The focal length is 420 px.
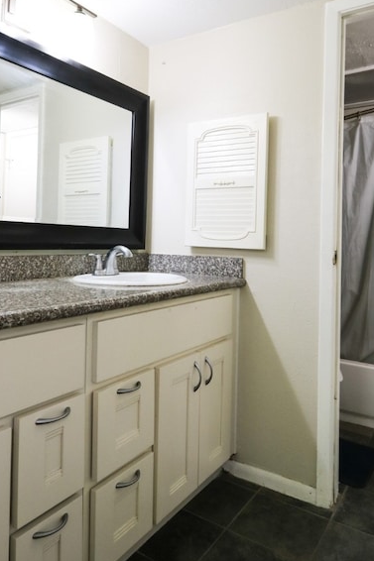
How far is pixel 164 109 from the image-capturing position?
78.9 inches

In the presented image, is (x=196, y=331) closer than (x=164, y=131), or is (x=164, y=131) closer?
(x=196, y=331)

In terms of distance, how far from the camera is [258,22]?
1737mm

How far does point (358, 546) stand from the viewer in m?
1.57

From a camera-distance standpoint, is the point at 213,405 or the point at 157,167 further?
the point at 157,167

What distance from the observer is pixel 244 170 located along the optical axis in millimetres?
1781

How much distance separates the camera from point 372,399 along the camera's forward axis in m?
2.53

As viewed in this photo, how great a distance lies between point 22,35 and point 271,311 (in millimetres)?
1460

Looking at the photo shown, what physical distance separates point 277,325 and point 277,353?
117 mm

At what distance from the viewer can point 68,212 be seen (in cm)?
168

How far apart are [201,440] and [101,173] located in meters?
1.17

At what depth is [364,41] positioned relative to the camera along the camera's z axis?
6.62 ft

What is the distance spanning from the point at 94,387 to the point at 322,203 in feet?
3.70

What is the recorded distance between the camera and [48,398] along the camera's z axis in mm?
995

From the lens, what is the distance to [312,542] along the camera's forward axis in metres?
1.58

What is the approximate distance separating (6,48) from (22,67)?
0.29 ft

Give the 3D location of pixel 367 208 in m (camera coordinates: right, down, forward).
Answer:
(1.09, -0.45, 2.59)

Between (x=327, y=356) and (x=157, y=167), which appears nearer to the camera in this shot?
(x=327, y=356)

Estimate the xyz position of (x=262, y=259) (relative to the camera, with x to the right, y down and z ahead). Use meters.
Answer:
(0.32, -0.10, 1.83)

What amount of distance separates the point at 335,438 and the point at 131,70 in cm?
185

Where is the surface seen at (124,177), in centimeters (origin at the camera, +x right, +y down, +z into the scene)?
(-30, -50, 195)
